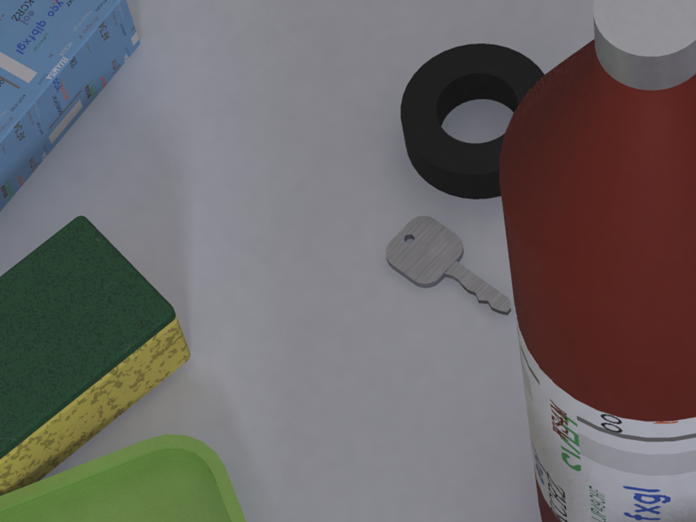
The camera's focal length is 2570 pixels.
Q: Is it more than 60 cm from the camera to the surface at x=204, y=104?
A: yes
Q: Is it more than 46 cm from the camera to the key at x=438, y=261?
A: yes
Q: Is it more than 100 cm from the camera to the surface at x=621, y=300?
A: no
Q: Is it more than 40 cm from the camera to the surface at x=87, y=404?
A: yes
